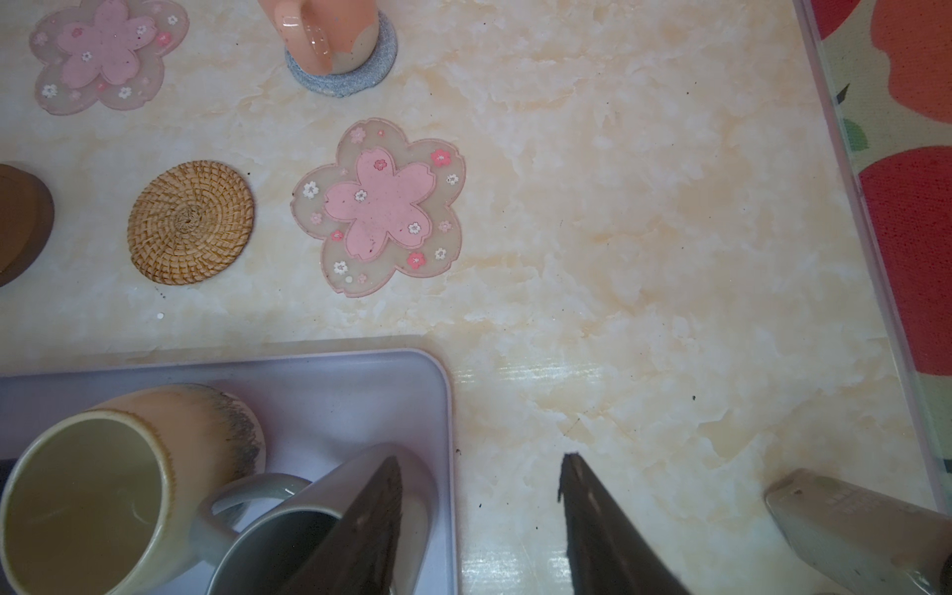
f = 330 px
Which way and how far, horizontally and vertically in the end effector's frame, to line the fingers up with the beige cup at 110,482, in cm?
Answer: To line the gripper up with the beige cup at 110,482 in its own frame, it should move 22.3 centimeters to the left and 10.3 centimeters down.
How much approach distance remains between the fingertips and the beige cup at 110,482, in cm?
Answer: The along-axis distance from the fingertips to the beige cup at 110,482 works out to 7.1 centimeters.
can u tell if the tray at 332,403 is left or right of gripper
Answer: Relative to my fingers, the tray at 332,403 is on my left.
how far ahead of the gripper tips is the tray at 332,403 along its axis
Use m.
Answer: Looking down the gripper's axis, the fingertips are behind the tray at 332,403 by 0.130 meters.
